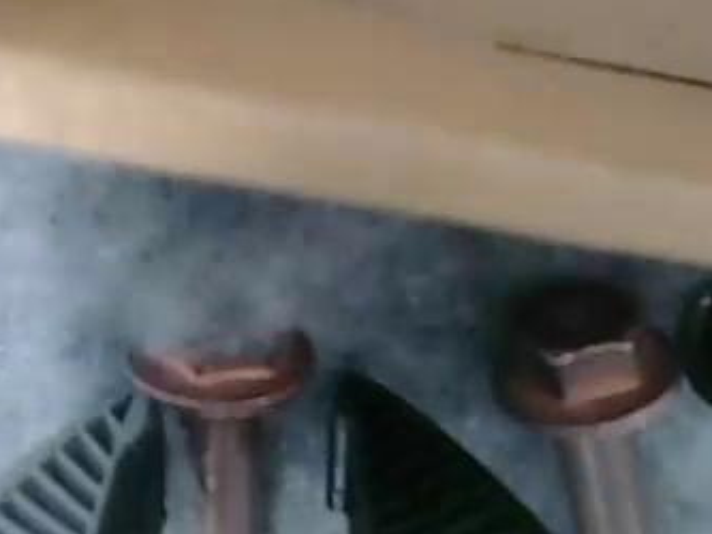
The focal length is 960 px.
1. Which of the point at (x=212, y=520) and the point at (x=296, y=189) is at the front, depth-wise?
When the point at (x=212, y=520) and the point at (x=296, y=189) are compared by distance to the camera, the closer is the point at (x=296, y=189).
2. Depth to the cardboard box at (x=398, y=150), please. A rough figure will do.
The cardboard box at (x=398, y=150) is at a depth of 7cm.
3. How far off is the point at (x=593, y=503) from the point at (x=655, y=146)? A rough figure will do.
As the crow flies, the point at (x=655, y=146) to the point at (x=593, y=503) is 6cm.
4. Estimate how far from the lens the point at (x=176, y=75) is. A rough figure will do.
The camera is separated from the point at (x=176, y=75) by 7cm.
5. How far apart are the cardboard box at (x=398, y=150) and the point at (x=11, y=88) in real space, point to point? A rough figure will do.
A string stretched from the cardboard box at (x=398, y=150) to the point at (x=11, y=88) would measure 3cm.
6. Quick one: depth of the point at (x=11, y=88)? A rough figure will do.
In this image, the depth of the point at (x=11, y=88) is roughly 6cm.
